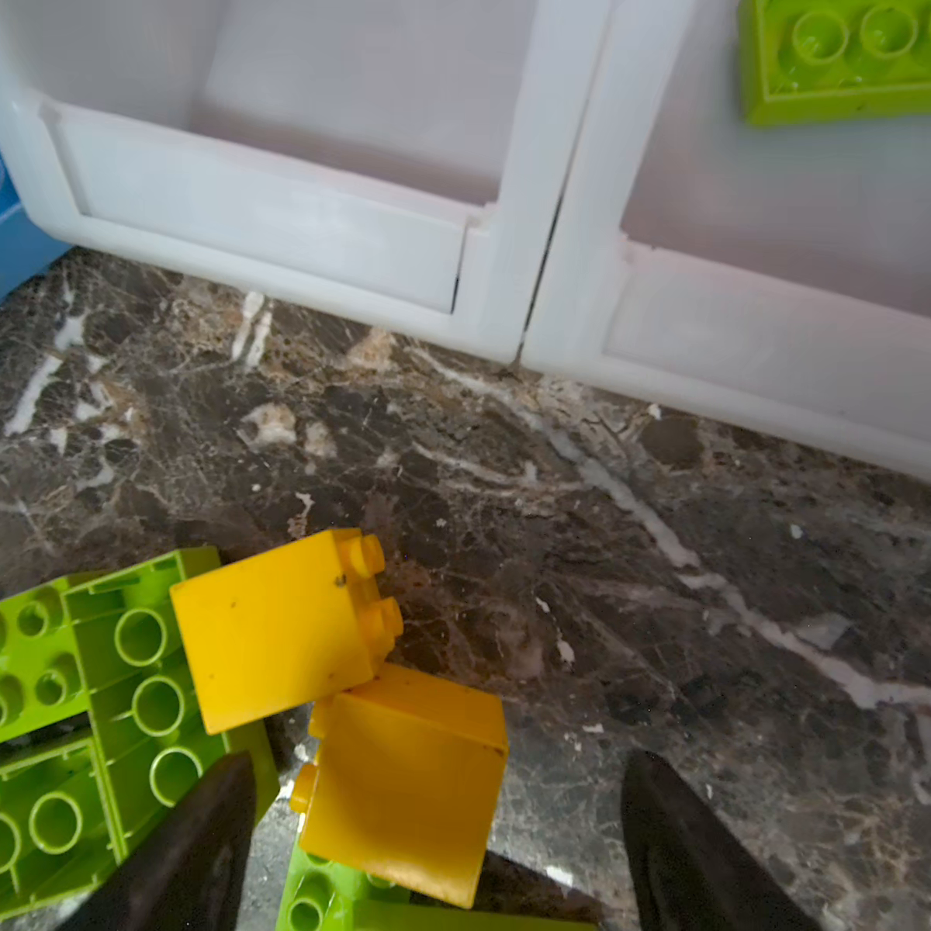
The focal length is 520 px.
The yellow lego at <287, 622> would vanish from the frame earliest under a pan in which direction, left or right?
right
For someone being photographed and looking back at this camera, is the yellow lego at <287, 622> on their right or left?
right
